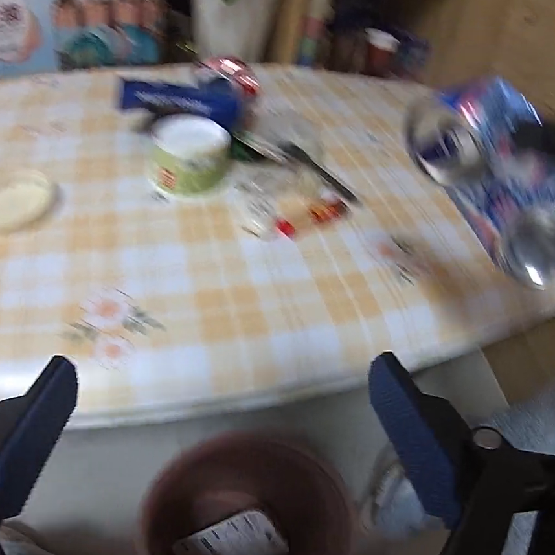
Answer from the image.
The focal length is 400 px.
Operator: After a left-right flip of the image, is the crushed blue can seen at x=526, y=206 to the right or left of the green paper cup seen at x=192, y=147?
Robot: left
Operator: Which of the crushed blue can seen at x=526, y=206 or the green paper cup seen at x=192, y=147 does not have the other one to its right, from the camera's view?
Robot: the crushed blue can
